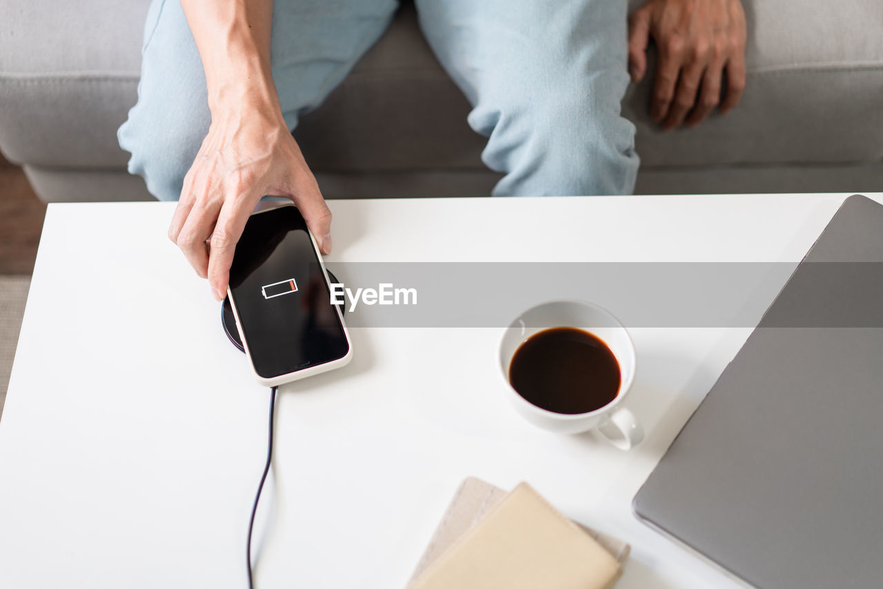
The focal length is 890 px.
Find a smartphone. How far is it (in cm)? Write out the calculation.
Pixel: (285, 299)
Edge pixels: (264, 211), (303, 377)
Size in the image = √((303 − 264)² + (377 − 211)²) = 171 px
True size ≈ 13.1 cm
Depth = focal length × true size ÷ size in the image = 890 × 13.1 ÷ 171 = 68.2 cm
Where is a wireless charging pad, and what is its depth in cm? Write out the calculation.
Pixel: (232, 318)
Edge pixels: (223, 327), (339, 281)
Size in the image = √((339 − 223)² + (327 − 281)²) = 125 px
True size ≈ 9.6 cm
Depth = focal length × true size ÷ size in the image = 890 × 9.6 ÷ 125 = 68.4 cm
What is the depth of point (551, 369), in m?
0.620
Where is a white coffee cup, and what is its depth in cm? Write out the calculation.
Pixel: (602, 330)
Edge pixels: (535, 307), (629, 447)
Size in the image = √((629 − 535)² + (447 − 307)²) = 169 px
True size ≈ 11.7 cm
Depth = focal length × true size ÷ size in the image = 890 × 11.7 ÷ 169 = 61.6 cm
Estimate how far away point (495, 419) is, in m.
0.652
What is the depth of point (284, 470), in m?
0.634
